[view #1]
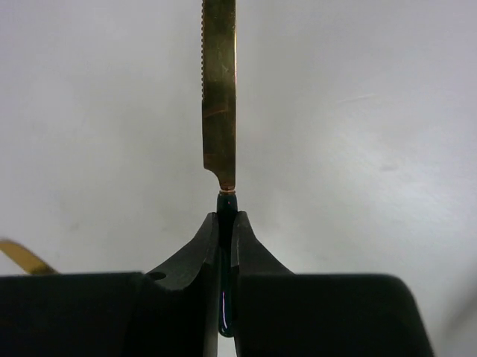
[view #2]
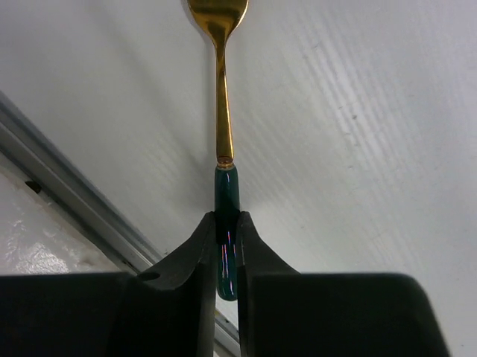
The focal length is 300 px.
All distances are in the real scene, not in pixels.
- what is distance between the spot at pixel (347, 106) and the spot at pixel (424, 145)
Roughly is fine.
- 47 millimetres
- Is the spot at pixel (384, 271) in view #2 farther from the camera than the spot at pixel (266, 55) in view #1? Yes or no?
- no
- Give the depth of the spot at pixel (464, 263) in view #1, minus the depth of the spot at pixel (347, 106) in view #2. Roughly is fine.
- 82 millimetres
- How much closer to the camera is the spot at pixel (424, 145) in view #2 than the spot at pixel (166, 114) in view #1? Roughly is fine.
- 99 millimetres
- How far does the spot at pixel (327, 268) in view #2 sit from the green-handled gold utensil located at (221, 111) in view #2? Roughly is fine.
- 113 millimetres
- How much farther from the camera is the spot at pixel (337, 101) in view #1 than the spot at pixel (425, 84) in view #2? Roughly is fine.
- 89 millimetres
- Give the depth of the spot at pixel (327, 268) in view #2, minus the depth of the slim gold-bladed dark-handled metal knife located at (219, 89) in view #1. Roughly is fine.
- 52 millimetres
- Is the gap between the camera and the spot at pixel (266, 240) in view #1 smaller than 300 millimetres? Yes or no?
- yes
